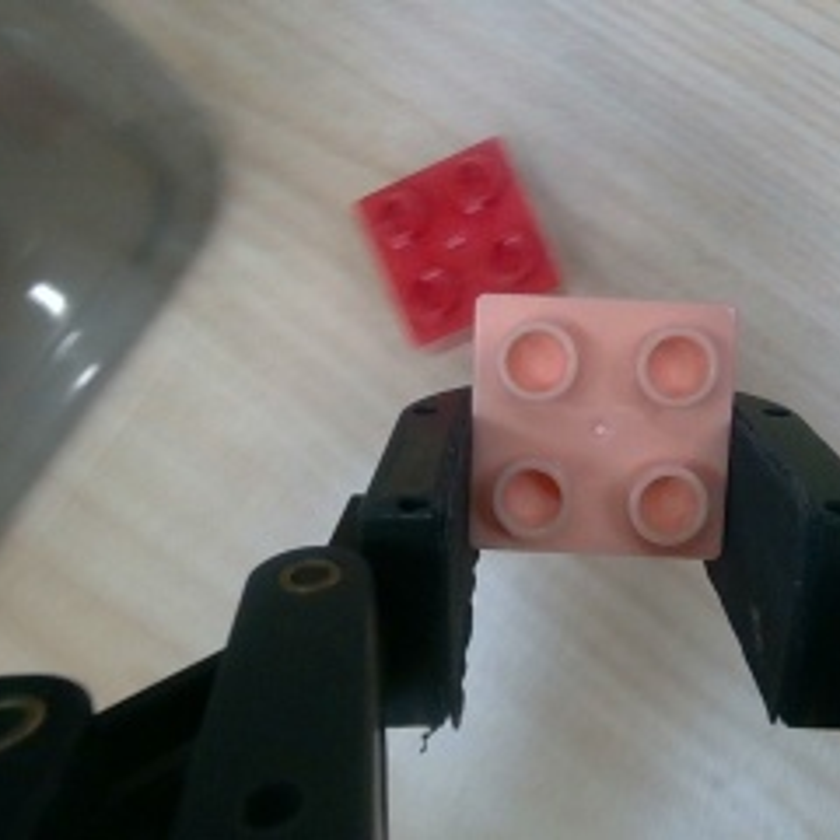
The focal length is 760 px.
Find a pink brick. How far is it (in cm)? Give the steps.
Pixel: (603, 379)
Opposite edges: (595, 550), (607, 302)
Span in pixels = √((607 - 595)² + (550 - 302)²) = 248 px
Real span ≈ 3.4 cm
Depth = focal length × real span / span in pixels = 760 × 3.4 / 248 = 10.4 cm
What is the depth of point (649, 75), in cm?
16.2
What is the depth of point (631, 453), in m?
0.10
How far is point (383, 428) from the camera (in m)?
0.17
